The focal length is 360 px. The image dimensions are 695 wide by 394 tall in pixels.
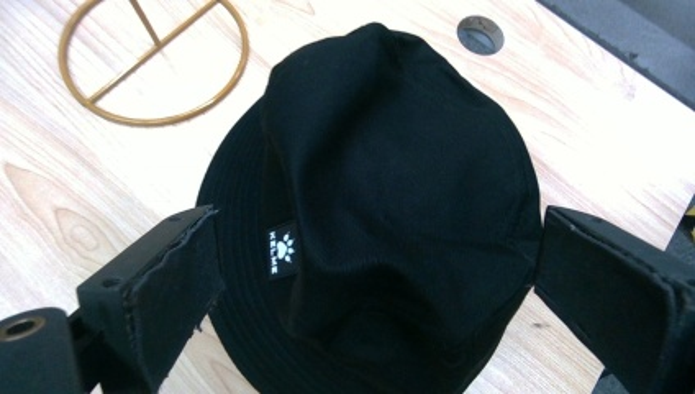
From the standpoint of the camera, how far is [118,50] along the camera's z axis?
323mm

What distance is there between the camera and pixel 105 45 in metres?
0.323

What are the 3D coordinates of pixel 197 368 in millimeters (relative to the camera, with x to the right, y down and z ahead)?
(-105, 121, 250)

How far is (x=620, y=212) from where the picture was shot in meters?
0.325

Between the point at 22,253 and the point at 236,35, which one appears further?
the point at 236,35

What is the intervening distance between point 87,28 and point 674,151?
0.576 m

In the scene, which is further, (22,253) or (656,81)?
(656,81)

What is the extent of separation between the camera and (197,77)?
32.2cm

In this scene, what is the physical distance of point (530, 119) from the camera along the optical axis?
0.345 meters

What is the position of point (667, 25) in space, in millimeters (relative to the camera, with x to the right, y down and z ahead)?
(1147, -611, 1269)

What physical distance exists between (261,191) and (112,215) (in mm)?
117

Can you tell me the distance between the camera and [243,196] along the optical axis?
0.287 metres

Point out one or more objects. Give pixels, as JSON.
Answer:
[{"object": "black hat", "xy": [386, 189]}]

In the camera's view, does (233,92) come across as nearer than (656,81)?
Yes

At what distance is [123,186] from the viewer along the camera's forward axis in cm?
28.5

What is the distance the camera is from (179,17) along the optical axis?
1.118 feet

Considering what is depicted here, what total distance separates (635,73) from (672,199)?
0.143 m

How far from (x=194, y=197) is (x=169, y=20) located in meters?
0.183
